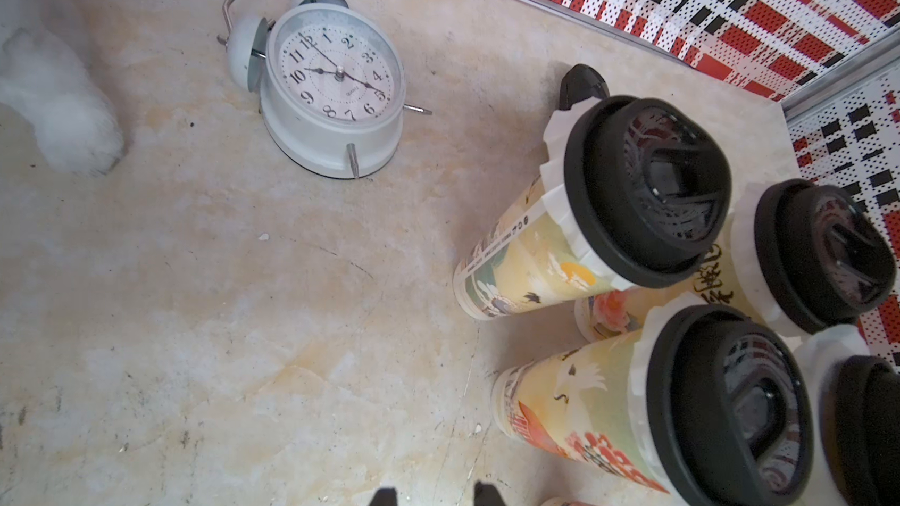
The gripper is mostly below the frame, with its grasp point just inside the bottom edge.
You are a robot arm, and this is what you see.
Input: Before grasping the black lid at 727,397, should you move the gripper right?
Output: Yes.
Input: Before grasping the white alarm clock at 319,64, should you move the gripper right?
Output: No.
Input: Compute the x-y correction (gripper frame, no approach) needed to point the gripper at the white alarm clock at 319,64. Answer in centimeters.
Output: Left: 8.7 centimeters / up: 11.5 centimeters.
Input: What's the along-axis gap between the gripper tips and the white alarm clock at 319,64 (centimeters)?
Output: 25.8 centimeters.
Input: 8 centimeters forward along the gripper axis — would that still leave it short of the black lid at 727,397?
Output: No.
